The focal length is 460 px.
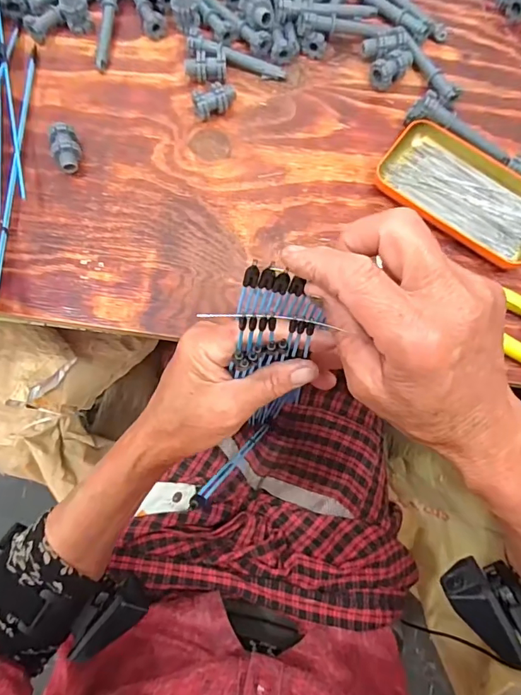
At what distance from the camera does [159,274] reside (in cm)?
38.9

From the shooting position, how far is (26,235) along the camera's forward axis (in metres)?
0.396

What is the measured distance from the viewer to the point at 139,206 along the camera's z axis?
0.406m

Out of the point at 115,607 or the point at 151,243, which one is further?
the point at 151,243

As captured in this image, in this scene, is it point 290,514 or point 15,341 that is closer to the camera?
point 290,514

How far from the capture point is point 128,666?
0.420m

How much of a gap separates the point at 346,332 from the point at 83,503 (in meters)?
0.215

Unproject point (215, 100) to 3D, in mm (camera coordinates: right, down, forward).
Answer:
(-40, -219, 413)

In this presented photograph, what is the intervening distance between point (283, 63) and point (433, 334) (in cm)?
36.1

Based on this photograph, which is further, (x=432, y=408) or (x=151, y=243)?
(x=151, y=243)

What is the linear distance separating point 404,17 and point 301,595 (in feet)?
1.912

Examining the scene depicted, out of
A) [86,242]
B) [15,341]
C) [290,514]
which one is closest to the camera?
[86,242]

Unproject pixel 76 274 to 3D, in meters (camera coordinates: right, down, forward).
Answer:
(-0.156, -0.062, 0.387)

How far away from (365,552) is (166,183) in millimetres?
422

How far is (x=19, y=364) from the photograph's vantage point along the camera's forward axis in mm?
618

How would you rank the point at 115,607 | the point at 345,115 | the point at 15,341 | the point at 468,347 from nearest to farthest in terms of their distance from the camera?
the point at 468,347, the point at 115,607, the point at 345,115, the point at 15,341

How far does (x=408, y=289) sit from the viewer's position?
218 mm

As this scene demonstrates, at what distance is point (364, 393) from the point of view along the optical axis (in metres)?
0.242

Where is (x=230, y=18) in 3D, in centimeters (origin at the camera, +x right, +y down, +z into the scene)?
(-2.9, -31.6, 45.0)

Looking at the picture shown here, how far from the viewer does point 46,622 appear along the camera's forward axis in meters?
0.319

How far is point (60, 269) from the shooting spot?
388mm

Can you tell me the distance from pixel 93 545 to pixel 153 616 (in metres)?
0.162

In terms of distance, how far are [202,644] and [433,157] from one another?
493 millimetres
